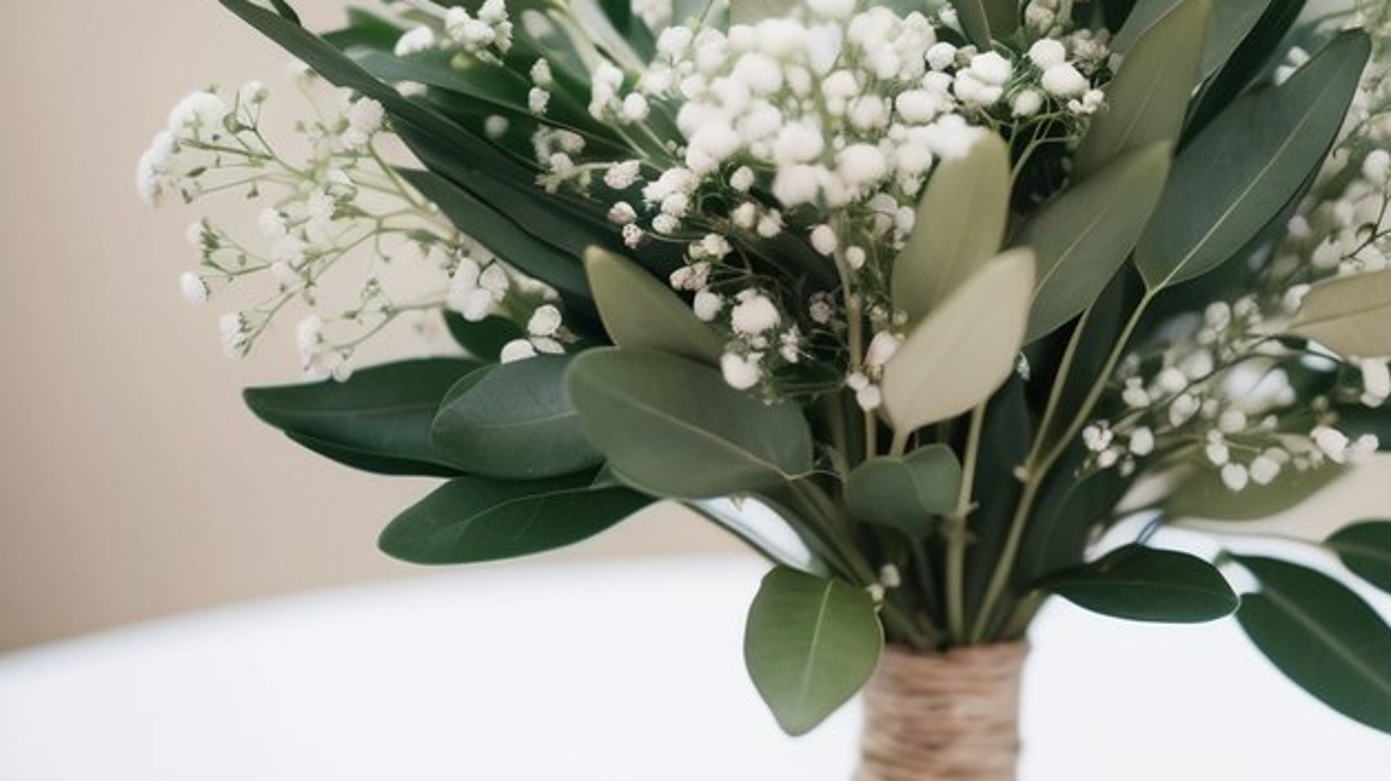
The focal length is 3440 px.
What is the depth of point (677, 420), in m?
0.586
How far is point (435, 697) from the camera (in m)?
0.922
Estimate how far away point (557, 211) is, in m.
0.639
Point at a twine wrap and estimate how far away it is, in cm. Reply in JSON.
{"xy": [941, 731], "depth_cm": 67.1}
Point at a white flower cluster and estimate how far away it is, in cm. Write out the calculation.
Pixel: (320, 229)
Edges: (158, 138), (557, 342)
Span in pixels = √((557 - 158)² + (342 - 138)²) = 448 px
Actual span ≈ 8.4 cm
Depth = focal length × actual span / span in pixels = 3440 × 8.4 / 448 = 64.5 cm
